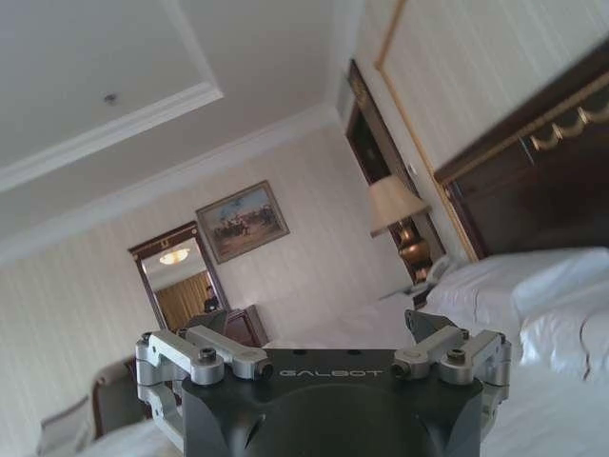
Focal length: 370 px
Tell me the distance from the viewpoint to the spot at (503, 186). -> About 148 centimetres
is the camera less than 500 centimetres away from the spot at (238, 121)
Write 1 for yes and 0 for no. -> 1
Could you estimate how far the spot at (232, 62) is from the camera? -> About 255 centimetres
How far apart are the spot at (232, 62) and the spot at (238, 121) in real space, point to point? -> About 88 centimetres
